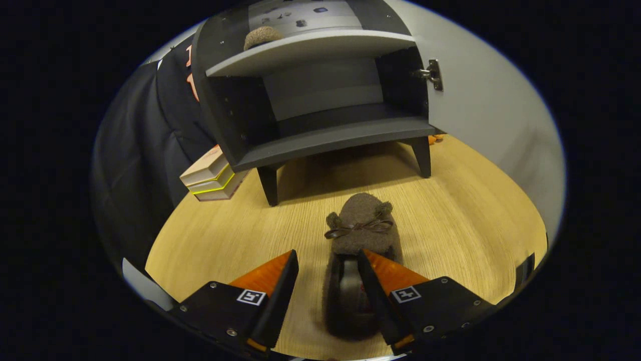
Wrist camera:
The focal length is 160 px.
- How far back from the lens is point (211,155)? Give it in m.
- 0.395m.
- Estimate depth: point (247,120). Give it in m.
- 0.272m.
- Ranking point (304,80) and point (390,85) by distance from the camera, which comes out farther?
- Point (304,80).
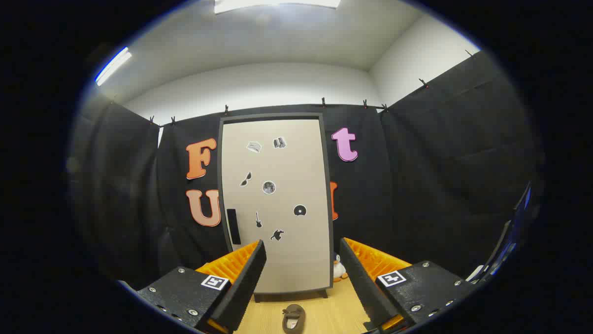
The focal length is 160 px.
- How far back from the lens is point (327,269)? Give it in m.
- 0.479m.
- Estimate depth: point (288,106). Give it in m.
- 1.138m.
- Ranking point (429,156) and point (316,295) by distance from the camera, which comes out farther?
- Point (429,156).
